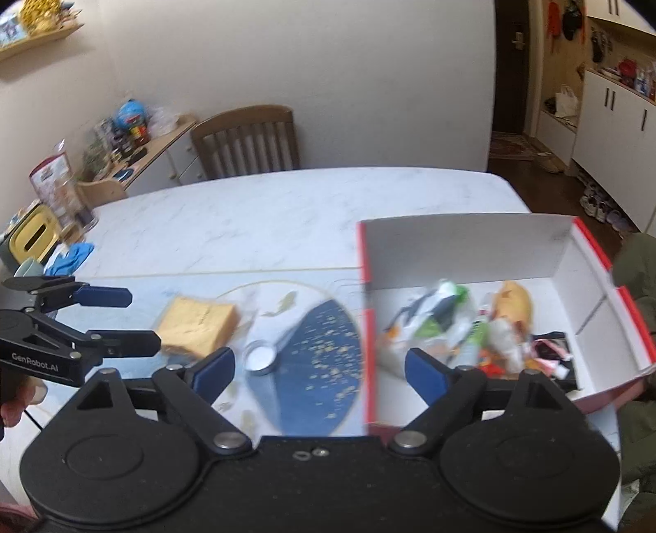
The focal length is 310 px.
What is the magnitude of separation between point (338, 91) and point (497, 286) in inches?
41.36

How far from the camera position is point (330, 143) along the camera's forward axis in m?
1.25

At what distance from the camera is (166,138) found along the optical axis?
1.04 metres

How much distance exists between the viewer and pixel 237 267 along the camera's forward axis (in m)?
0.46

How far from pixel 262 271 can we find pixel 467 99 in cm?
116.5

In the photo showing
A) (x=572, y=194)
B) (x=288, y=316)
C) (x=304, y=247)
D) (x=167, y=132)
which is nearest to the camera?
(x=288, y=316)

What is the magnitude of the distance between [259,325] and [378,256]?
16.9cm

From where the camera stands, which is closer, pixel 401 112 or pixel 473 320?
pixel 473 320

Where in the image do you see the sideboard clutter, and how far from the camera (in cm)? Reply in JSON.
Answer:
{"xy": [122, 131], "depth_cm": 100.0}

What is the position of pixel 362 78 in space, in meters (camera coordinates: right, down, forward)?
(0.139, -0.747, 1.046)

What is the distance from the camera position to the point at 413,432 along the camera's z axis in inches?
2.30

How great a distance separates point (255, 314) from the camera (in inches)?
15.15

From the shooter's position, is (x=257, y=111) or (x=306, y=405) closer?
(x=306, y=405)

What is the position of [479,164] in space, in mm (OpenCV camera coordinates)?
(716, -489, 1267)

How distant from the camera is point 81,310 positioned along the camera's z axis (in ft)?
1.43

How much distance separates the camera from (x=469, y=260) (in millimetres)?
345

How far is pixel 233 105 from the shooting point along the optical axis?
1.13 metres

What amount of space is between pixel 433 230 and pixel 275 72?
1.08 m

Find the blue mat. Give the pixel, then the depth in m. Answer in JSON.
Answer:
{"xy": [324, 361], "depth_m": 0.325}
